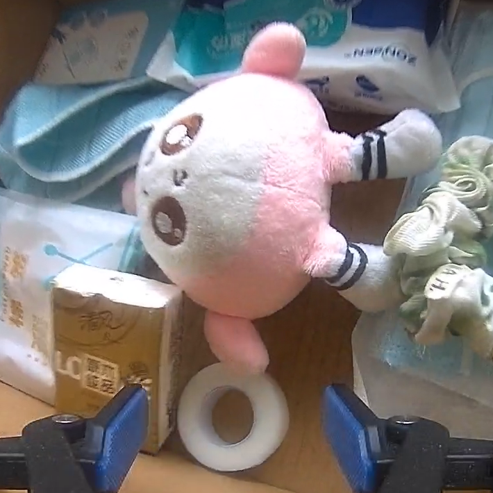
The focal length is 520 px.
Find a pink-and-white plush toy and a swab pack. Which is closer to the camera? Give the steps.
Pink-and-white plush toy: at (241, 208), depth ≈ 17.4 cm
Swab pack: at (26, 298), depth ≈ 27.1 cm
Depths: 17.4 < 27.1
Closer: pink-and-white plush toy
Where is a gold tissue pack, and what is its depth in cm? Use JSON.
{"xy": [117, 347], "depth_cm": 20.0}
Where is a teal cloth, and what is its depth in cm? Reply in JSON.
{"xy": [75, 132], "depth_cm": 26.4}
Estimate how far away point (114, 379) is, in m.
0.205
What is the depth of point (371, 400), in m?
0.202
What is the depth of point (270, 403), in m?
0.211
